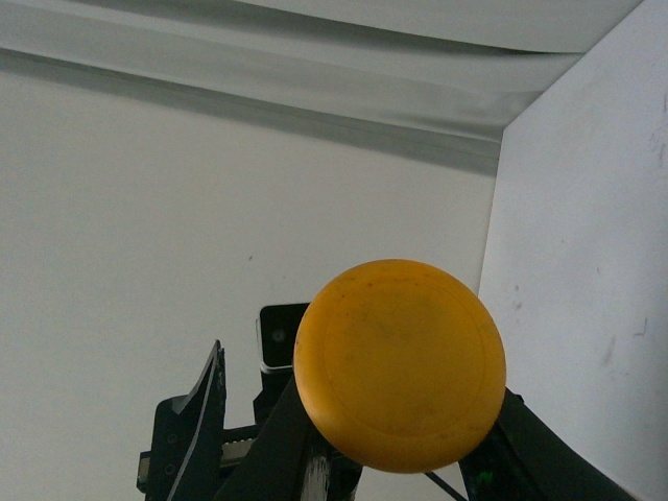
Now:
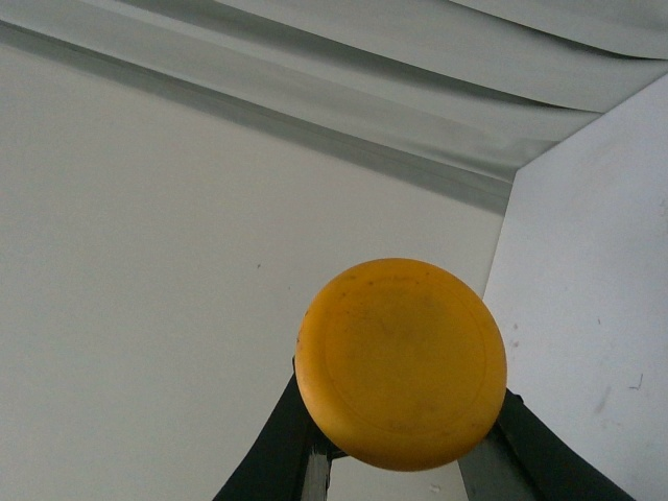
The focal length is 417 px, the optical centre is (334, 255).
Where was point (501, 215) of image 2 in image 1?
[492, 177]
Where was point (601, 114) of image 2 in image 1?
[583, 54]
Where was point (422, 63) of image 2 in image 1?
[386, 23]
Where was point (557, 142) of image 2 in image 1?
[542, 92]
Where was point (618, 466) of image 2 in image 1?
[629, 416]
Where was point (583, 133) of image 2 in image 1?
[567, 78]
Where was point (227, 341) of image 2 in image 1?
[228, 337]
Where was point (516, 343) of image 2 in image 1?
[518, 305]
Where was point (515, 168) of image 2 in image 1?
[501, 126]
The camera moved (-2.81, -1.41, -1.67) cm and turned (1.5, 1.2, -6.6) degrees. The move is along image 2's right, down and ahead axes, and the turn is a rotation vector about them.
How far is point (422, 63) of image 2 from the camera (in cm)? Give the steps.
Same point in image 1: (386, 23)
Lens distortion: small
Without the rotation = (386, 23) rotated by (-1.5, -1.2, 6.6) degrees = (402, 45)
Disparity in x = 402 - 422 = -20 px
Pixels from centre = 402 - 334 = 68 px
Depth = (focal length · move right - pixels from centre · move ahead) / disparity = (417 · (-2.81) - 68 · (-1.67)) / (-20) = (-1171.77 - (-113.56)) / (-20) = -1058.21 / (-20) = 52.9 cm
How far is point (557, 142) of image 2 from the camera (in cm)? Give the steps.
Same point in image 1: (542, 92)
Lens distortion: small
Without the rotation = (542, 92) rotated by (-1.5, -1.2, 6.6) degrees = (546, 130)
Disparity in y = 130 - 142 = -12 px
Pixels from centre = 130 - 255 = -125 px
Depth = (focal length · move down - pixels from centre · move ahead) / disparity = (417 · (-1.41) - (-125) · (-1.67)) / (-12) = (-587.97 - 208.75) / (-12) = -796.72 / (-12) = 66.4 cm
